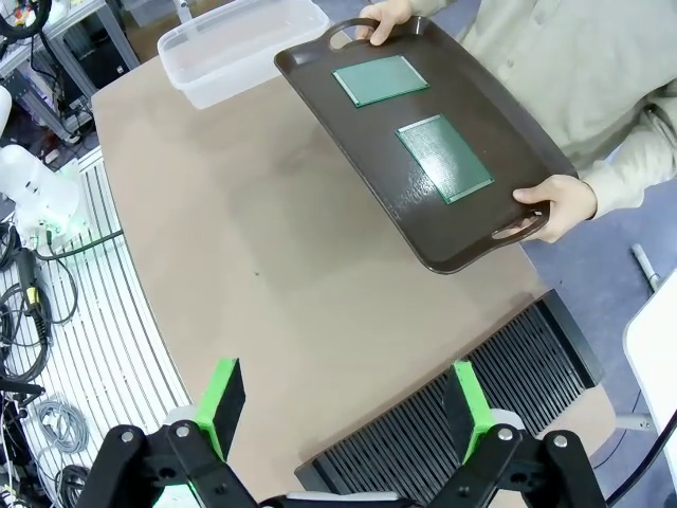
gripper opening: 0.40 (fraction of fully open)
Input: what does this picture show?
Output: a person holds a brown tray with two green boards over a tan work table, in front of a robot gripper.
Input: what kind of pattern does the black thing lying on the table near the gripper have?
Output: it has a row of narrow parallel ridges or slots.
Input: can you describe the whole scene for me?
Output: someone in a light long-sleeved top is holding a dark brown tray with two flat green rectangular pieces on it over a tan table. a clear plastic bin sits at the far edge of the table, and a black ridged rack lies closer to the gripper. there's a slotted metal surface with coiled cables on the left, and the gripper's black and green fingers show at the bottom.
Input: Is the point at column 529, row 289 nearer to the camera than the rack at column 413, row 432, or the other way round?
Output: the rack at column 413, row 432
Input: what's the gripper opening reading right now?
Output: 0.40 of fully open
